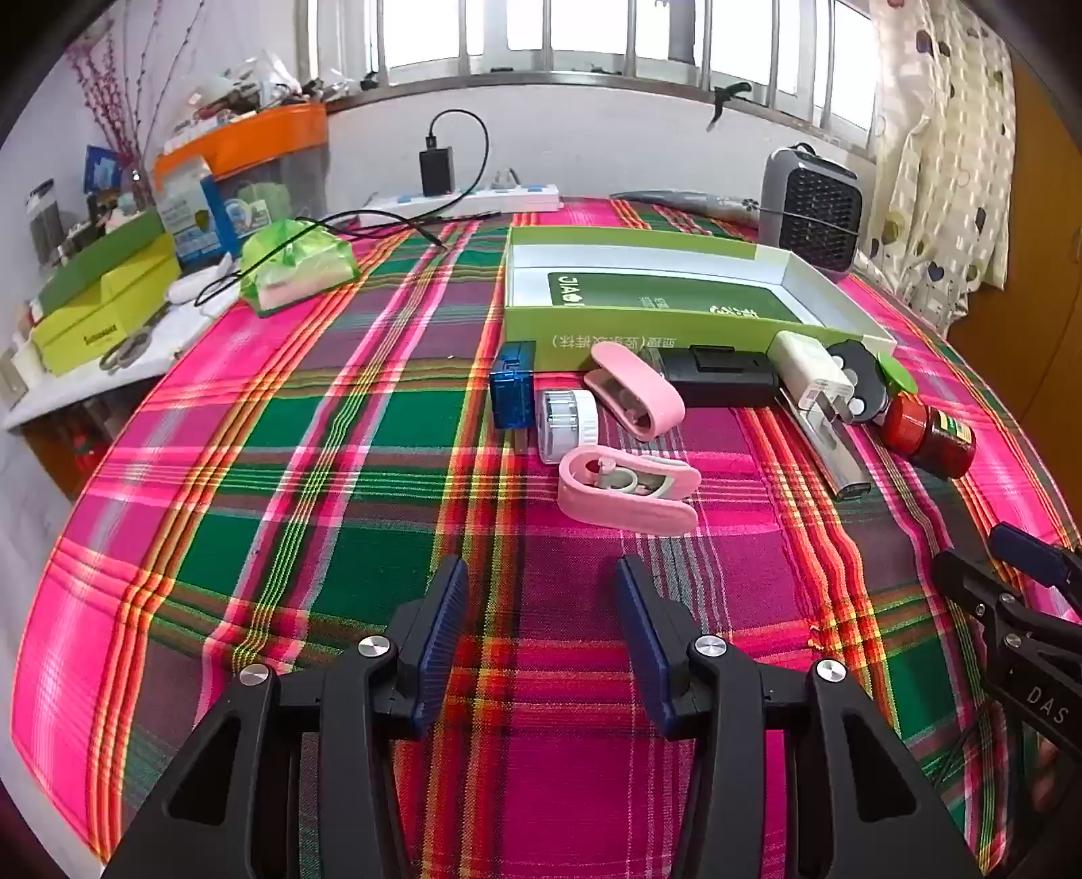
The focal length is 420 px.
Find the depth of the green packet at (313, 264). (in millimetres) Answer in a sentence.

The green packet at (313, 264) has a depth from the camera of 262 millimetres.

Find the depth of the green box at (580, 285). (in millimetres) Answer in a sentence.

The green box at (580, 285) has a depth from the camera of 270 millimetres.

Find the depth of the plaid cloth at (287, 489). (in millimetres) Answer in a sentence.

The plaid cloth at (287, 489) has a depth from the camera of 151 millimetres.

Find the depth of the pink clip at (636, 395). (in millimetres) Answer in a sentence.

The pink clip at (636, 395) has a depth from the camera of 157 millimetres.

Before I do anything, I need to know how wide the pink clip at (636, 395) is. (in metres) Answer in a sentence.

The pink clip at (636, 395) has a width of 0.026 metres.

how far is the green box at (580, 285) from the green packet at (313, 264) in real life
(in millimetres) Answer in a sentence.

The 3D distance between the green packet at (313, 264) and the green box at (580, 285) comes to 205 millimetres.

